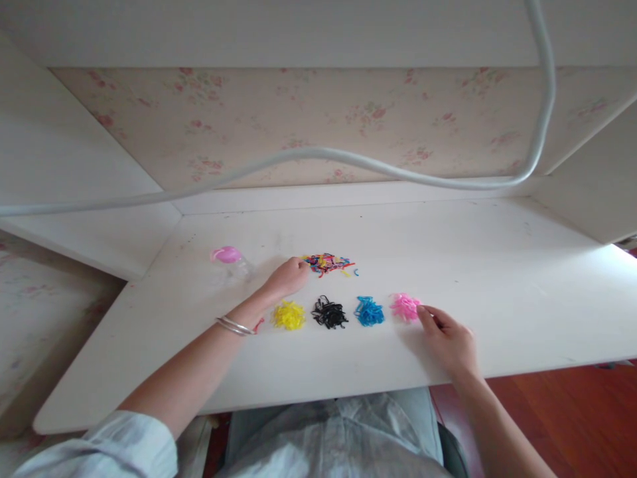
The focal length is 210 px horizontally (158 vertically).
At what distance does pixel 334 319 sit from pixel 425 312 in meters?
0.166

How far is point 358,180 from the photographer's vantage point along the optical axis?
61.2 centimetres

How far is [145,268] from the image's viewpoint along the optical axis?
52.8 centimetres

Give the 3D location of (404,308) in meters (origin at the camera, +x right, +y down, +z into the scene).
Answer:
(0.171, 0.181, 0.395)

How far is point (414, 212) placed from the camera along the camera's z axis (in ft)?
2.077

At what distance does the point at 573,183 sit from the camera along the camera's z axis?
56.9 centimetres

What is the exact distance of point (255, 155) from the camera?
1.685ft

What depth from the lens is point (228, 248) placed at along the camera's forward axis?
374mm

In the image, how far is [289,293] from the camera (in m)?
0.363

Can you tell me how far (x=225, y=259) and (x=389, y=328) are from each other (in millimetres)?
341

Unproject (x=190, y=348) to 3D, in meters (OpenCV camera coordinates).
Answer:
(-0.161, 0.181, 0.271)

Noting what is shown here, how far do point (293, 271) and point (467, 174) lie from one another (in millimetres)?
680

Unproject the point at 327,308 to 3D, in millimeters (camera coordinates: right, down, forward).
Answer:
(19, 180, 401)

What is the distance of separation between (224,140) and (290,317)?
518 mm

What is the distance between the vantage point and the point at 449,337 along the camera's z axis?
30.2 cm

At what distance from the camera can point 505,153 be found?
560 mm

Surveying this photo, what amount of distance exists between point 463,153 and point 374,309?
0.604 m
